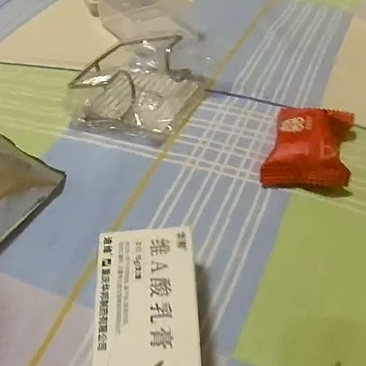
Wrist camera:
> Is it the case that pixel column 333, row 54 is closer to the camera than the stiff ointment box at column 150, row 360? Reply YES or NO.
NO
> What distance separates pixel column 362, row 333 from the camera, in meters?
0.173 m
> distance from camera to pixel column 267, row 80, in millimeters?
307 mm
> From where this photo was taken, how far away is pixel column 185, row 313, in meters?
0.153 m
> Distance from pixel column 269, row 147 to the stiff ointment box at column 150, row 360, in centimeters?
15.4 cm
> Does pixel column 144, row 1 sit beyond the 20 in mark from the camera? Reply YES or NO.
NO
